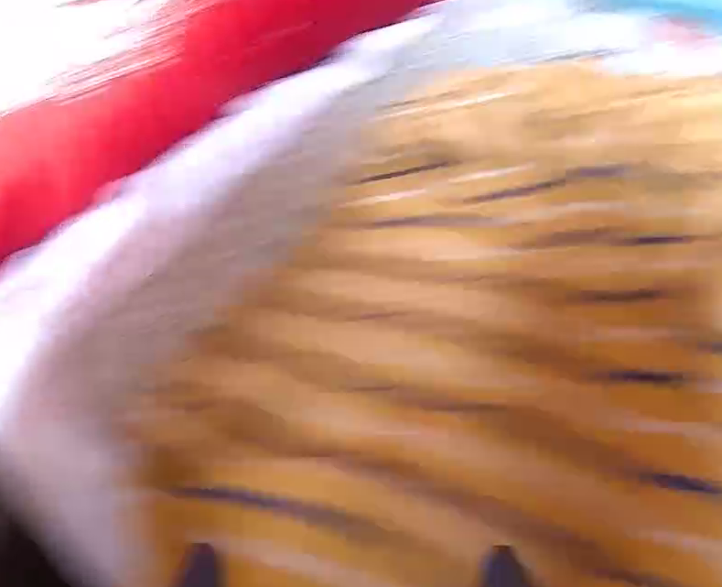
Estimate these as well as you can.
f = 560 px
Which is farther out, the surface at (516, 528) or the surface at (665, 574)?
The surface at (516, 528).

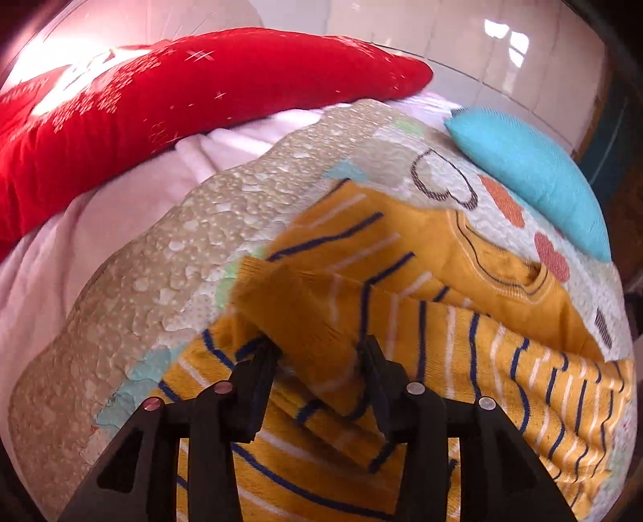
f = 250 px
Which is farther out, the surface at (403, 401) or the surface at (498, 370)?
The surface at (498, 370).

